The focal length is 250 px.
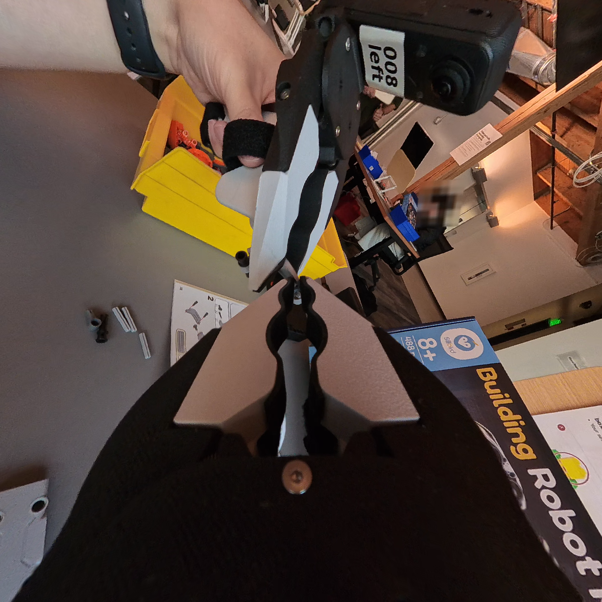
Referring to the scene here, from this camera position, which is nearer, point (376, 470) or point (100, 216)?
point (376, 470)

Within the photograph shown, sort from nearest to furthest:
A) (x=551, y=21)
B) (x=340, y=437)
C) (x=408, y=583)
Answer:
(x=408, y=583) → (x=340, y=437) → (x=551, y=21)

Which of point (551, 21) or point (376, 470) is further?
point (551, 21)

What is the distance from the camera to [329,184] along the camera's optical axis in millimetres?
181

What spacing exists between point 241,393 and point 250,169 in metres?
0.14

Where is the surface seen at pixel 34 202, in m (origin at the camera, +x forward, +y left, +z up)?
(0.213, 0.225, 0.083)

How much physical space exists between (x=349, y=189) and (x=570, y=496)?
3151 millimetres

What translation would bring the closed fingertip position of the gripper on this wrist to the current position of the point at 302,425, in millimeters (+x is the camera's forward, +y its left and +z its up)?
(166, -3, -171)

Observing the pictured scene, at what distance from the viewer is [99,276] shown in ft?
0.74

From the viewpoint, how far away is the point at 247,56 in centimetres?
15.2

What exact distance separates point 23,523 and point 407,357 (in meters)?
0.21

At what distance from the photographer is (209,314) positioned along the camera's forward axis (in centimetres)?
29.2

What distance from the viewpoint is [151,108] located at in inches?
15.28

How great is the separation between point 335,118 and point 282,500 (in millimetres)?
187

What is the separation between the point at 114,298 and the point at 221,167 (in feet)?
0.87

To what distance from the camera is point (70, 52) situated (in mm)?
160

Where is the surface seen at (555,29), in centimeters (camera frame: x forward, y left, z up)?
(202.6, -203.9, 218.0)

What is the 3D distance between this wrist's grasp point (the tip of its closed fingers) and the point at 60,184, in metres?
0.26

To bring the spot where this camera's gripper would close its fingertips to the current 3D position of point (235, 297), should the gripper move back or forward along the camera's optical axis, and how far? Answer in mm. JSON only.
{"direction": "forward", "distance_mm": 185}

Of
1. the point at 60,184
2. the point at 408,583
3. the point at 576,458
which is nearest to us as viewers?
the point at 408,583

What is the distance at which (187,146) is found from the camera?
15.07 inches

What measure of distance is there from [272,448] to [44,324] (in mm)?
222

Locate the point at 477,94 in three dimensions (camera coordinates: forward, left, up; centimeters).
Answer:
(13.5, -9.4, 11.0)

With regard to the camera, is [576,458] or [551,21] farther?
[551,21]

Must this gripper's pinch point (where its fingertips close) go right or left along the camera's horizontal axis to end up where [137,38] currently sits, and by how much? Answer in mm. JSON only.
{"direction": "left", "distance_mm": 95}

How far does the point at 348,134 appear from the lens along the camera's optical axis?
179 millimetres

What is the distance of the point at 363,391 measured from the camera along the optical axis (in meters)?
0.07
